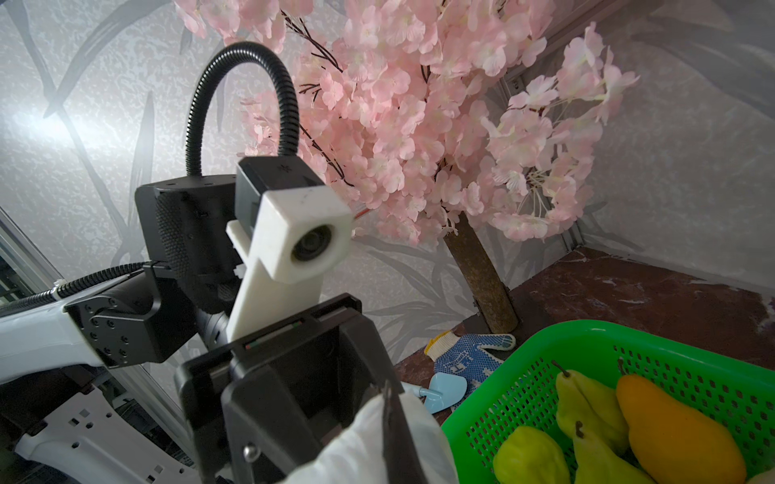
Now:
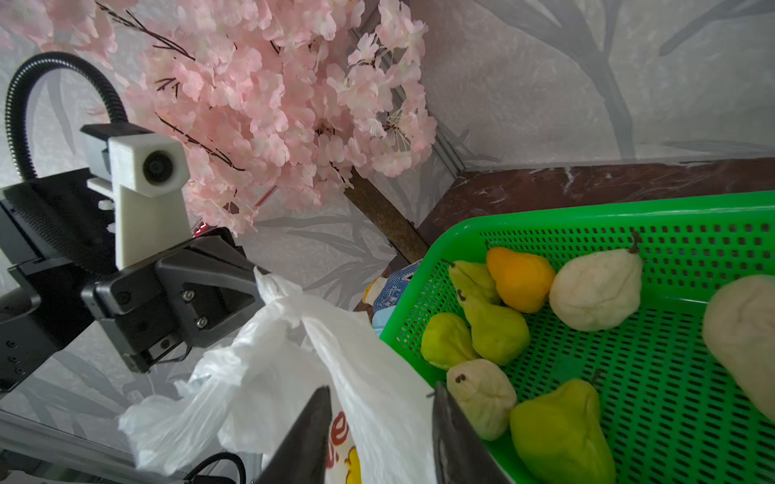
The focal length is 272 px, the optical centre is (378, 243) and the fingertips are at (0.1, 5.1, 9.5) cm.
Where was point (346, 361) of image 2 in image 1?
out of view
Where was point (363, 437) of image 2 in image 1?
out of view
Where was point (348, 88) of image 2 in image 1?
[506, 135]
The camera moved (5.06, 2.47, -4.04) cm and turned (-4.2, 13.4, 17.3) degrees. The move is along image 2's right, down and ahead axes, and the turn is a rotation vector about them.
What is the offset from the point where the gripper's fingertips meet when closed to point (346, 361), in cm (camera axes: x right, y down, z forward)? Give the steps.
In image 1: out of view, so can't triangulate
Depth by eye ≈ 13.5 cm
Right of the camera ≈ -1.6 cm
Down from the camera ≈ 5.4 cm
Offset = (right, down, depth) − fingertips = (-1.6, 5.4, 13.5) − (0.1, 5.1, 9.5) = (-1.7, 0.3, 4.0) cm
Between the fingers? no
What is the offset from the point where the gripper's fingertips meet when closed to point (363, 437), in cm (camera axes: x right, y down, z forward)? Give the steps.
In image 1: out of view, so can't triangulate
Depth by eye ≈ 12.4 cm
Right of the camera ≈ -0.7 cm
Down from the camera ≈ 8.3 cm
Offset = (right, down, depth) − fingertips = (-0.7, 8.3, 12.4) − (0.1, 5.1, 9.5) = (-0.8, 3.2, 2.9) cm
Between the fingers? no
